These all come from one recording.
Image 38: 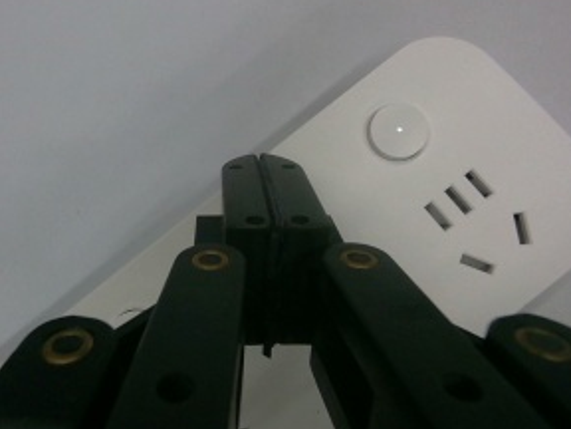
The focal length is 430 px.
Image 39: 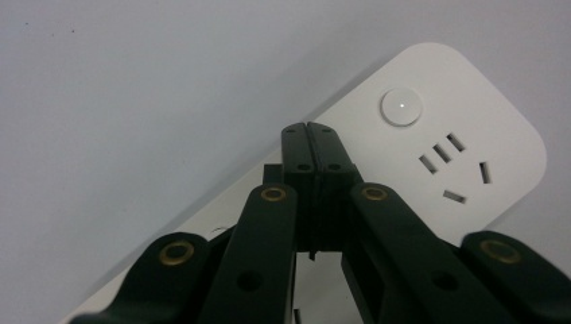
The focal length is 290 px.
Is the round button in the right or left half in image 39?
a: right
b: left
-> a
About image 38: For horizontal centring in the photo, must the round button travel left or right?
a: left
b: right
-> a
